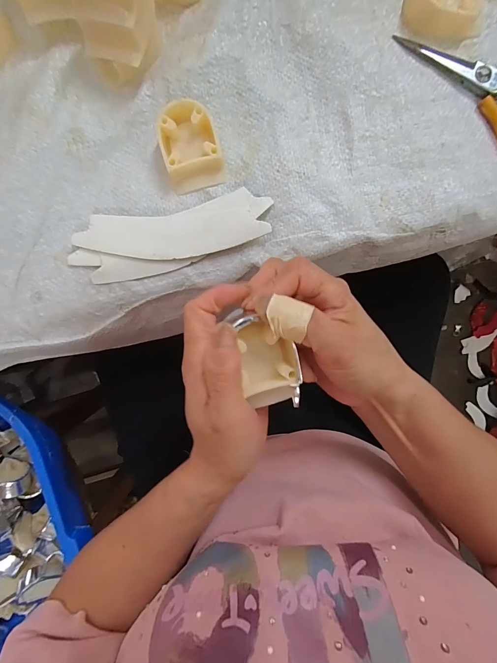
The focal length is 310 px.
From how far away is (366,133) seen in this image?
0.846 ft

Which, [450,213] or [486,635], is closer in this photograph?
[486,635]

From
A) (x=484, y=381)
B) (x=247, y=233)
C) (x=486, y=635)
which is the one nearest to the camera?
(x=486, y=635)

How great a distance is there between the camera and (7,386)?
0.982 metres

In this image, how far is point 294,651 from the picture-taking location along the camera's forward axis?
153 millimetres

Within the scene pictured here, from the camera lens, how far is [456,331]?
3.173 feet

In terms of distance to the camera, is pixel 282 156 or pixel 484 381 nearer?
pixel 282 156

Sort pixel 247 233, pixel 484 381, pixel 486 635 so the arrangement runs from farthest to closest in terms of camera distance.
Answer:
pixel 484 381
pixel 247 233
pixel 486 635

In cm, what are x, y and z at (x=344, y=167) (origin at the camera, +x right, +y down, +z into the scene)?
(8.0, -13.6, 25.9)

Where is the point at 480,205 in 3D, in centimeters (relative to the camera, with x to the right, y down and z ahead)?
(19.3, -10.5, 25.9)

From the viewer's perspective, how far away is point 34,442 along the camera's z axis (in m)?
0.354

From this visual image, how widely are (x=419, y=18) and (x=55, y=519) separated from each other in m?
0.606

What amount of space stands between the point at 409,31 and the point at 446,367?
37.06 inches

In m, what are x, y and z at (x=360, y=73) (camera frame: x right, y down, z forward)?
(0.092, -0.210, 0.254)

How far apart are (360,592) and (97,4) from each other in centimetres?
40.5

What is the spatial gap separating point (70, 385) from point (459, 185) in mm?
1028

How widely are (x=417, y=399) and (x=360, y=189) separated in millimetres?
172

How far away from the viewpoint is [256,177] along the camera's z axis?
0.846 ft

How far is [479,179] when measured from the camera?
0.843 ft

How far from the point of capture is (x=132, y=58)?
0.778ft

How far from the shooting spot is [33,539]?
44.9 centimetres

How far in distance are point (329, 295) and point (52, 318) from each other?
0.229 m

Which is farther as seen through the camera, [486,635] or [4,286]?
[4,286]
